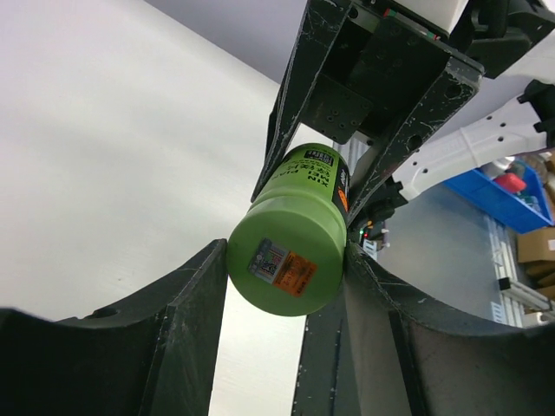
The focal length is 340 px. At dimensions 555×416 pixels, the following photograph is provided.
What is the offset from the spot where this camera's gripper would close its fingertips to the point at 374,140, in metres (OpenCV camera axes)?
(0.063, -0.066, 0.087)

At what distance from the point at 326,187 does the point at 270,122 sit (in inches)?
4.10

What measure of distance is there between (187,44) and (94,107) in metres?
0.243

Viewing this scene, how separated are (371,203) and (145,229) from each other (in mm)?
339

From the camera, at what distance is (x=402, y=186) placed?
51.0cm

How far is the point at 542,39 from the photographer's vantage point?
254 mm

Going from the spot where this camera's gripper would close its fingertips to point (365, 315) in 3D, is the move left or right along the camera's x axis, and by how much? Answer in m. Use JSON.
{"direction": "right", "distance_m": 0.025}

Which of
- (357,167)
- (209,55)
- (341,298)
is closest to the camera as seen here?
(357,167)

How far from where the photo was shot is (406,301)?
0.084 m

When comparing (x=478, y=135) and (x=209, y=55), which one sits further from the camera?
(x=209, y=55)

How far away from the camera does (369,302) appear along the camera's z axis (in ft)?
0.326

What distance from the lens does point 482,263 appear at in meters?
0.813

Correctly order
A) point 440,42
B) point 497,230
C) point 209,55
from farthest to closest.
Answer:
point 497,230
point 209,55
point 440,42

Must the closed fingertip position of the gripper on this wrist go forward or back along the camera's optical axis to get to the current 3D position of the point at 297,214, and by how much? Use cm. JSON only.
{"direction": "back", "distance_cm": 2.2}

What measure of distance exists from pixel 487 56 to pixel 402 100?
10.7 centimetres

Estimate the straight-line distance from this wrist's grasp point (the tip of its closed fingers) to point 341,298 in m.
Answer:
0.444

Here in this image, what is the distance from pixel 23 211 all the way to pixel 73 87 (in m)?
0.204

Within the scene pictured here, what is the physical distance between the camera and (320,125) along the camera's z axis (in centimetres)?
24.8

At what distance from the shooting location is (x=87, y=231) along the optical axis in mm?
418

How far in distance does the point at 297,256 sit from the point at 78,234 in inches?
14.94

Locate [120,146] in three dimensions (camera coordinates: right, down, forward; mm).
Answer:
(-233, -91, 488)

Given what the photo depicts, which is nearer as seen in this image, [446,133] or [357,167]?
[357,167]

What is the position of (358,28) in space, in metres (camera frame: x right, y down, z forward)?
(0.043, -0.101, 0.189)

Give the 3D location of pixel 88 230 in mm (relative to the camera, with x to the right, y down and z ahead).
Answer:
(-241, 28, 419)

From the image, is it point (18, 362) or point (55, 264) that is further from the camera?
point (55, 264)

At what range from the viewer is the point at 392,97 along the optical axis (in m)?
0.202

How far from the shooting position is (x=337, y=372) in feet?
1.647
